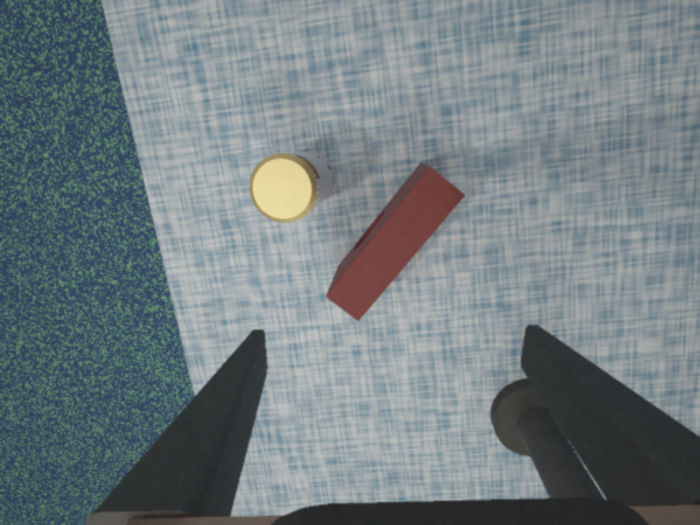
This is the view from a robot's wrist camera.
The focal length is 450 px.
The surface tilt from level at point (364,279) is 0 deg.
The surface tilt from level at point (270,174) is 0 deg.
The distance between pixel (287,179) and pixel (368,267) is 9.9 cm.
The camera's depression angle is 75 deg.
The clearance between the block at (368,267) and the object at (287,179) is 5.3 cm.
